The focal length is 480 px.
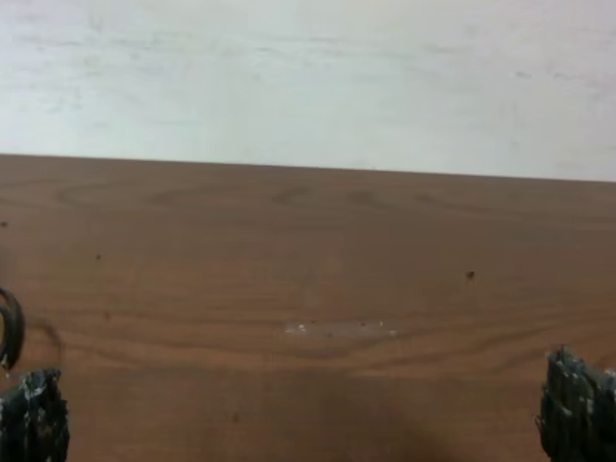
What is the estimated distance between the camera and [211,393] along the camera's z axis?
29.7 cm

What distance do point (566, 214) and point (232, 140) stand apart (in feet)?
1.284

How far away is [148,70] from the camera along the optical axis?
54.2 cm

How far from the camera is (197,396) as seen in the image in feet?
0.964

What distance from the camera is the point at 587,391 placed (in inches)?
3.17

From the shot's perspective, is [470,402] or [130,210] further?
[130,210]

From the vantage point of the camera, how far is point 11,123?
0.567 metres

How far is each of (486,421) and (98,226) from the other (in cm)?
37.2

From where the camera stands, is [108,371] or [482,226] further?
[482,226]

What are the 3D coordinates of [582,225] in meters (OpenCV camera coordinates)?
(0.292, -0.006, 0.517)

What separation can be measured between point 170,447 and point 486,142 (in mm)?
500

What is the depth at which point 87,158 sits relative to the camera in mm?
591

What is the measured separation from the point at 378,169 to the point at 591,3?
0.284m

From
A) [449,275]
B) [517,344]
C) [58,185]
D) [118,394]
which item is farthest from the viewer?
[58,185]

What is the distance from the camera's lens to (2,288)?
368mm

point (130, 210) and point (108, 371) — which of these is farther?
point (130, 210)

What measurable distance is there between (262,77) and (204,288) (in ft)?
0.915

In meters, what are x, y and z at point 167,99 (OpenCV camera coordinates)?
(-0.165, -0.154, 0.559)

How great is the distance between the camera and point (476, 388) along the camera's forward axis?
1.029 feet

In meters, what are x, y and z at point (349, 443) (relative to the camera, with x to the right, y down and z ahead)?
(0.023, 0.122, 0.273)

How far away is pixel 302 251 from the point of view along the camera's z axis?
44.1cm

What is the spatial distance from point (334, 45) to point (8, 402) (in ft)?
1.703

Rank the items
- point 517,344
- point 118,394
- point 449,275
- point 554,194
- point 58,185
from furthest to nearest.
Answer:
1. point 554,194
2. point 58,185
3. point 449,275
4. point 517,344
5. point 118,394
